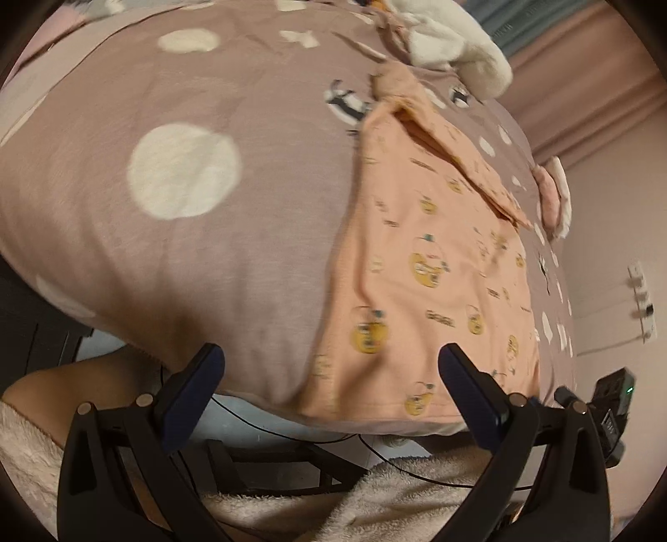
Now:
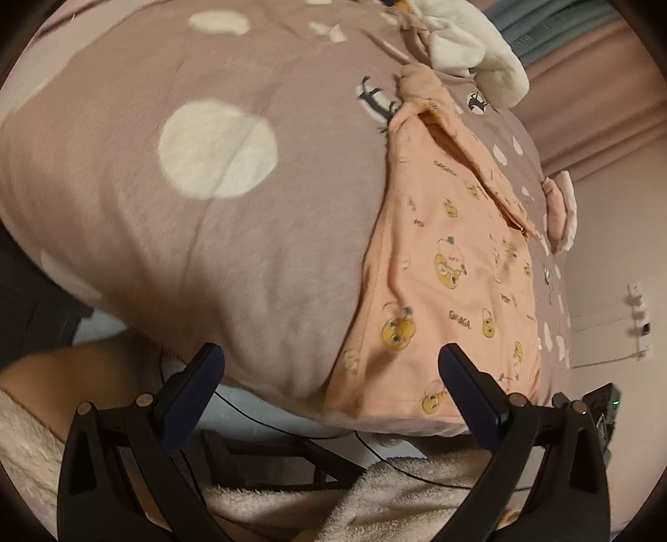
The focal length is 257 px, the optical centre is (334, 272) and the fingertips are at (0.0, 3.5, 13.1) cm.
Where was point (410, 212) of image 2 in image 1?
[379, 213]
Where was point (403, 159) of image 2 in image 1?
[372, 160]
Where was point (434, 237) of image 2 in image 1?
[409, 236]
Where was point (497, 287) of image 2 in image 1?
[483, 281]
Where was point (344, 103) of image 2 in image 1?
[312, 109]
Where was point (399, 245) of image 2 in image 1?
[367, 248]
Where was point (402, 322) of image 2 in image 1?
[372, 325]
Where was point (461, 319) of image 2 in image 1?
[441, 318]
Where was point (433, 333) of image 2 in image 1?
[410, 334]
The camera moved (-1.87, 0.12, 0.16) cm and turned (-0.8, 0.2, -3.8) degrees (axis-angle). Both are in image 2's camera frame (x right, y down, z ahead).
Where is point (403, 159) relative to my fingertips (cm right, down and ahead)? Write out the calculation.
Same point in image 1: (372, 160)
Lens distortion: too large to triangulate
Estimated depth: about 17.8 cm
Right of the camera: about 5.3 cm
Down from the camera: about -8.7 cm
Offset = (right, down, depth) - fingertips = (5.3, -8.7, 17.8) - (0.0, 3.5, 13.1) = (5.3, -12.2, 4.7) cm
Would the fingertips close on that exact spot? no
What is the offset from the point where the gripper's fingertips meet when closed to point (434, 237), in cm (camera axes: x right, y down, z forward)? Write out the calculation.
Same point in image 1: (409, 236)
Lens distortion: too large to triangulate
Estimated depth: about 18.6 cm
Right of the camera: about 7.7 cm
Down from the camera: about -2.7 cm
Offset = (right, down, depth) - fingertips = (7.7, -2.7, 18.6) - (0.0, 3.5, 13.1) = (7.7, -6.2, 5.5) cm
Would the fingertips close on that exact spot? no
